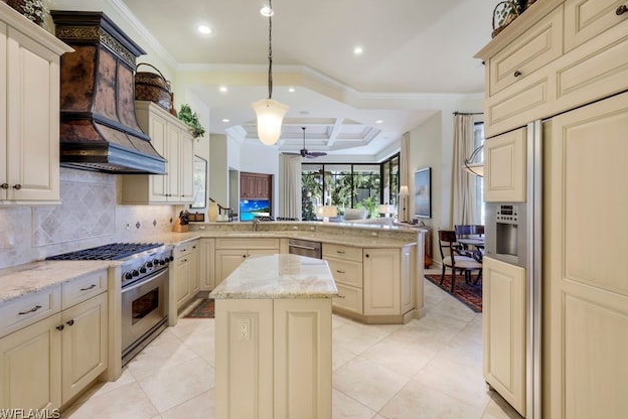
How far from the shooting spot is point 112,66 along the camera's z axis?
7.90ft

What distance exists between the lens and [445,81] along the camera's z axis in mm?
4909

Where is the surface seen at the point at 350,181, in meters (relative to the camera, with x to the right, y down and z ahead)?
(1.51, -1.13, 11.03)

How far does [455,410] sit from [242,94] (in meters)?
4.85

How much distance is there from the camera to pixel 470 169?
3028 millimetres

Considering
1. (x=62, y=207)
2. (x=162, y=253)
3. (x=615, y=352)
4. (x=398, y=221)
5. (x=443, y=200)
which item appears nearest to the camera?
(x=615, y=352)

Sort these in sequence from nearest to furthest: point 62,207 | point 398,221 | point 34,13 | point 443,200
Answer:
1. point 34,13
2. point 62,207
3. point 443,200
4. point 398,221

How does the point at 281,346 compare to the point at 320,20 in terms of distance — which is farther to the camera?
the point at 320,20

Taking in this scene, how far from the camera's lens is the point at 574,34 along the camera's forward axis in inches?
53.7

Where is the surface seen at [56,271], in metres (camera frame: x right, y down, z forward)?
(-1.71, 0.41, 1.78)

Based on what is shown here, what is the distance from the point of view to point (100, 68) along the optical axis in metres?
2.25

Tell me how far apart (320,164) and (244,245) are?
7463 millimetres

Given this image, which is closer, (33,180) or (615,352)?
(615,352)

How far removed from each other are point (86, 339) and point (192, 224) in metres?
2.55

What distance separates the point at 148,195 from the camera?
304 cm

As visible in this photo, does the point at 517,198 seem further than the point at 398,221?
No

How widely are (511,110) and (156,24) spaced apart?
3.90m

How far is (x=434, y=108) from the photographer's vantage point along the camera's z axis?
5576 millimetres

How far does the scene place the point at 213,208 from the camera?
457 centimetres

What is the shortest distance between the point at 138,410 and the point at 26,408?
590 mm

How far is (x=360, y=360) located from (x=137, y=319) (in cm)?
207

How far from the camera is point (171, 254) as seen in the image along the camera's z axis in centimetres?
303

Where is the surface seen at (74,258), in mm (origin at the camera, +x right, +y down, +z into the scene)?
(-1892, 387, 2120)
